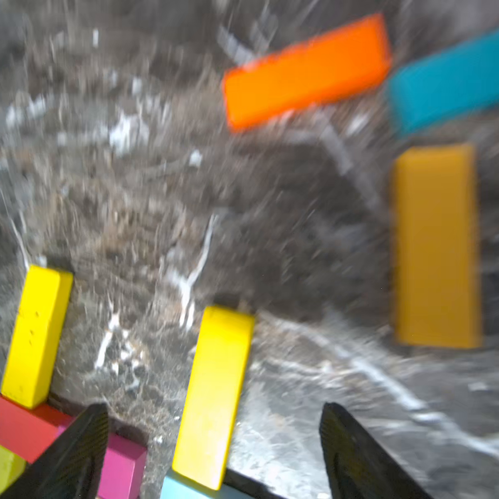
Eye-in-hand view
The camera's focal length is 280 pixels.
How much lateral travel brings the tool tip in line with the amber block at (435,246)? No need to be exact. Right 4 inches.
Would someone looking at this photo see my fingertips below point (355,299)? Yes.
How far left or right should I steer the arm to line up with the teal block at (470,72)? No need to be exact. Right 5 inches.
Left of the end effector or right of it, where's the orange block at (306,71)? Right.
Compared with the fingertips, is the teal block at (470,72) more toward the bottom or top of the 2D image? Top.
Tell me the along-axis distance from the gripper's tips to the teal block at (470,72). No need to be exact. Roughly 4 inches.
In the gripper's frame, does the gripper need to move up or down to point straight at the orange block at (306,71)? Up.
